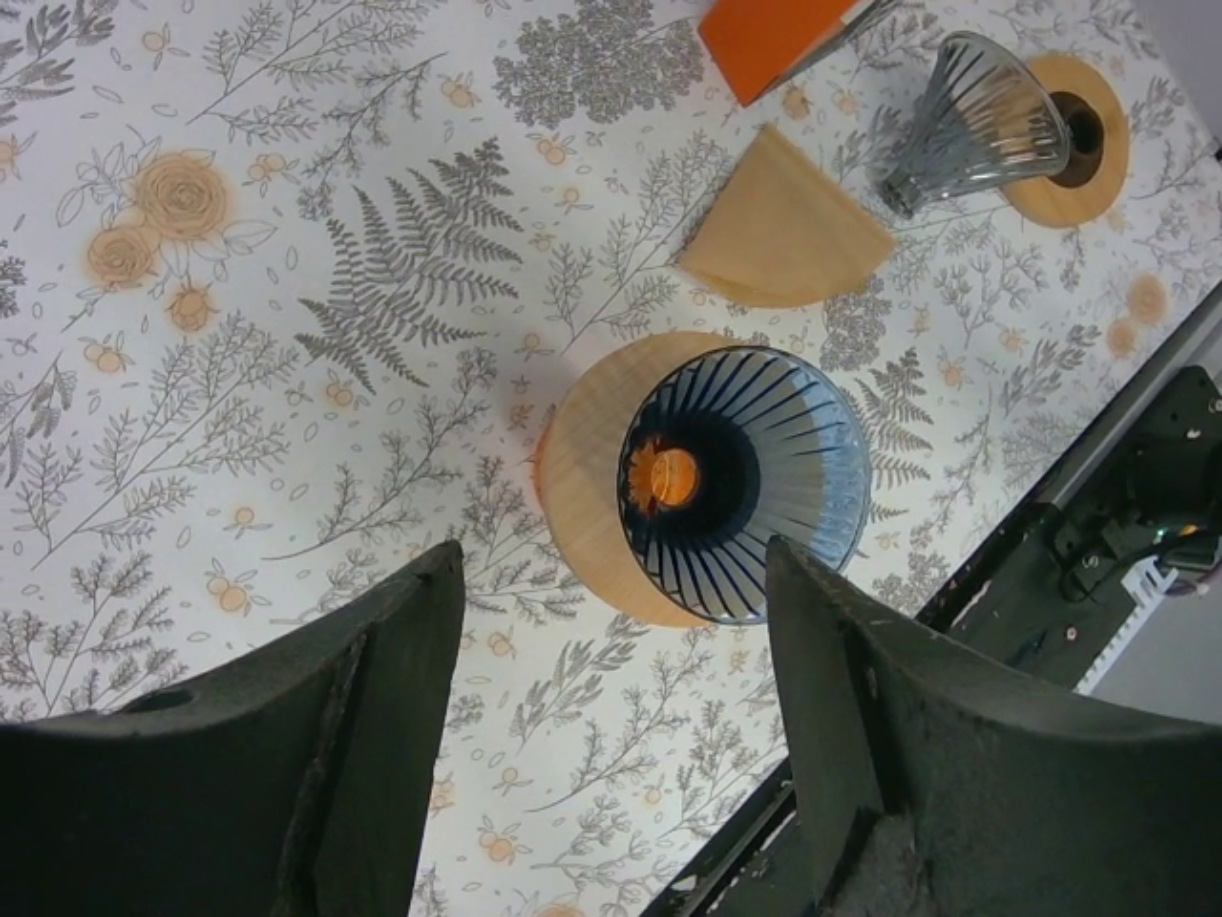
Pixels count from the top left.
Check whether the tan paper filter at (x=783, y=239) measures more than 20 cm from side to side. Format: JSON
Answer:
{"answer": false}
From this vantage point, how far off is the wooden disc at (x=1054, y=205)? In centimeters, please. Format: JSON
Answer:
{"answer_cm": 52.8}
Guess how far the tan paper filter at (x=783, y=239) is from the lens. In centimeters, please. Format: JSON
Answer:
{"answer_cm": 46.4}
